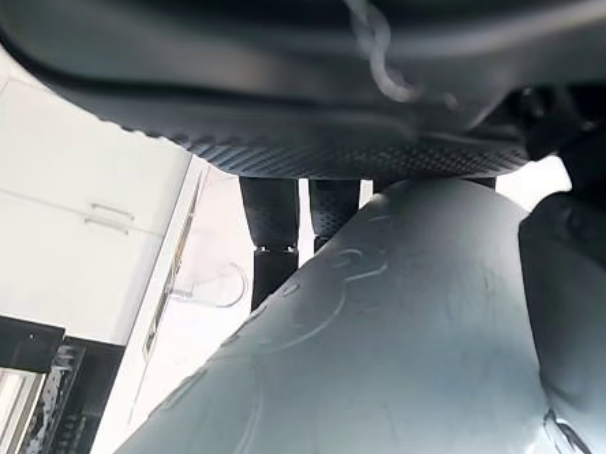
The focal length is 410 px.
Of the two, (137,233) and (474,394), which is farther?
(137,233)

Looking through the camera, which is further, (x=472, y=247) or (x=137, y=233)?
(x=137, y=233)

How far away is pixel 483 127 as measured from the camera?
0.06m

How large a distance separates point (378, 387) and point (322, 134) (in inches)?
1.64

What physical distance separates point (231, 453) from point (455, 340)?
4.1 centimetres

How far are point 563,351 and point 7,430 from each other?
4.243 ft

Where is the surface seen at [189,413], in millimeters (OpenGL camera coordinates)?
(-18, -31, -67)

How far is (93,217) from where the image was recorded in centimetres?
155.6

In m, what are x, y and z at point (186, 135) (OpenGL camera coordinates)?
(-0.017, 0.014, -0.069)

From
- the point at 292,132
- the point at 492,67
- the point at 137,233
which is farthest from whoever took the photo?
the point at 137,233

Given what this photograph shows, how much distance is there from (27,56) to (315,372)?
56 millimetres

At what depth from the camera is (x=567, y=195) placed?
2.06 inches

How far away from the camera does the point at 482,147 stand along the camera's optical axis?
0.07 metres

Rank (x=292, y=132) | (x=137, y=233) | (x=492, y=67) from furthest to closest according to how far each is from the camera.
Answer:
(x=137, y=233)
(x=292, y=132)
(x=492, y=67)

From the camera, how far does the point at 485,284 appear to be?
0.08 meters

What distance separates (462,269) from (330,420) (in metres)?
0.04

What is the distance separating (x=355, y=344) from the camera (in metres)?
0.07

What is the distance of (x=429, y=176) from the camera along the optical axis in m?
0.10

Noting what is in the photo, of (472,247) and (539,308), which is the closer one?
(539,308)

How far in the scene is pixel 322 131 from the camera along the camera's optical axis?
6.6 centimetres

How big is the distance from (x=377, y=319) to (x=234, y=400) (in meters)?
0.03

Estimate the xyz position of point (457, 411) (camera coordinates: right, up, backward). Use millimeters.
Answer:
(25, -30, -60)

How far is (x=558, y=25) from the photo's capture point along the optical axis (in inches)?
1.60
